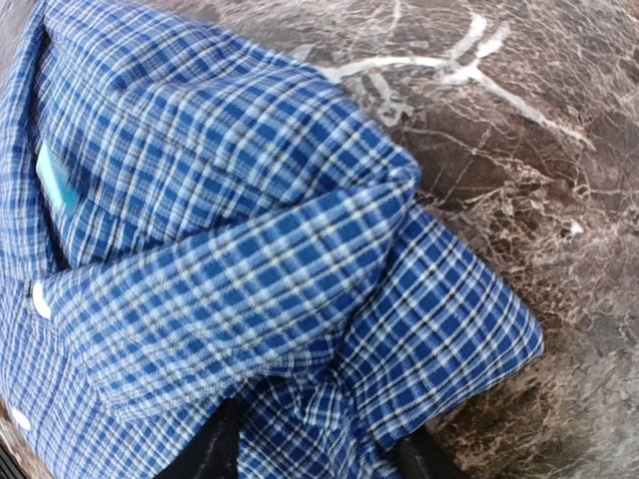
**How far ahead of your fingertips is the blue cloth at (250,253), counting only the way the gripper faces? I need it in cm. Just the number.**
0.6

**How should I move — left/right, up/down — so the gripper aims at the blue cloth at (250,253)? I need it in cm. Just the number. Positive means left and down.**
(1.4, -5.1)

